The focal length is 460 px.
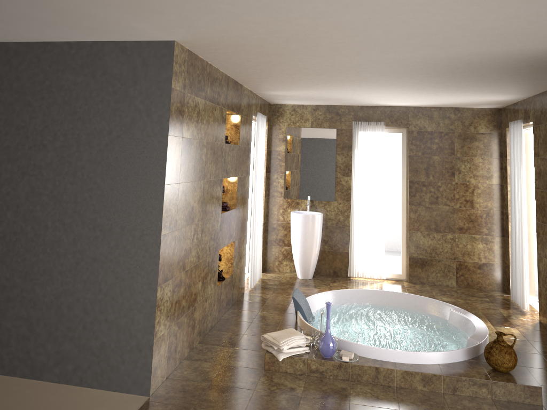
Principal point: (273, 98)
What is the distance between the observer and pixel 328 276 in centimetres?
664

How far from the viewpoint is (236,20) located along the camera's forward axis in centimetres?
290

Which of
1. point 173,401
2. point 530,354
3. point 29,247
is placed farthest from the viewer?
point 530,354

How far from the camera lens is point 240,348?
4006mm

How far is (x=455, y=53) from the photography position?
11.5 feet

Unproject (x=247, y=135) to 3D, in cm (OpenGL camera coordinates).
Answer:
(-33, -46, -571)

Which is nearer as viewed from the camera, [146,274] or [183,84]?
[146,274]

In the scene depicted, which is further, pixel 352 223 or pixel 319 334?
pixel 352 223

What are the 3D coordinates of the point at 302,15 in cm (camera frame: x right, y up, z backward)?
(17, 50, -276)

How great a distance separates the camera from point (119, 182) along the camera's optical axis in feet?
11.2

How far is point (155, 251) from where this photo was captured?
3.28m

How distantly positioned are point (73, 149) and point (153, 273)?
1105 mm

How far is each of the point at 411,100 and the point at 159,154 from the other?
3.85 metres

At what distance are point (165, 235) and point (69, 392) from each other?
121cm

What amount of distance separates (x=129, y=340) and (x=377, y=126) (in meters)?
4.61

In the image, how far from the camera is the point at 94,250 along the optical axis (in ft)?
11.0

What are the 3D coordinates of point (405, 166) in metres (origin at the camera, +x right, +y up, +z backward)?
(1.95, -0.99, -6.80)

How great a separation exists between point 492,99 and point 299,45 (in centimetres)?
343

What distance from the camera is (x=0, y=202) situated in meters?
3.56

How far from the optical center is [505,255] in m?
6.30

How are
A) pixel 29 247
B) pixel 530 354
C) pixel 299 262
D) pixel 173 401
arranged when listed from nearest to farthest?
pixel 173 401, pixel 29 247, pixel 530 354, pixel 299 262

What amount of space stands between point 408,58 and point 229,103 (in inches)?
78.2
